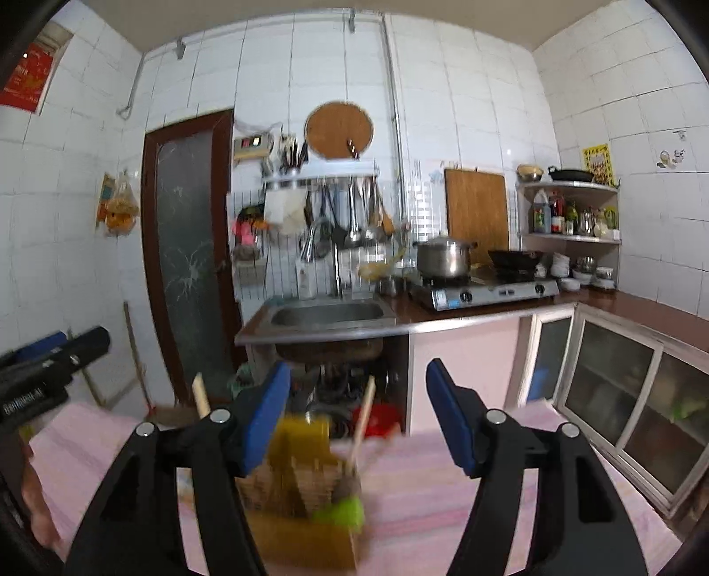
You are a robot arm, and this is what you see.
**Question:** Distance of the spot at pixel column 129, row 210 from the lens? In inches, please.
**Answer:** Depth: 46.2 in.

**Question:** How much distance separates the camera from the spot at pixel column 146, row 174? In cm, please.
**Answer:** Roughly 121.4 cm.

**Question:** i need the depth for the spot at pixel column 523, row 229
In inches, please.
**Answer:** Looks like 59.5 in.

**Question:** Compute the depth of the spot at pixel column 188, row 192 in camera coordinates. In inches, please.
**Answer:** Somewhere near 50.9 in.

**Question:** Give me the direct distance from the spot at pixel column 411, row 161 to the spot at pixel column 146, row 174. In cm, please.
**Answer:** About 162.3 cm apart.

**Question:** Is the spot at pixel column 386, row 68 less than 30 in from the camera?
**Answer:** no

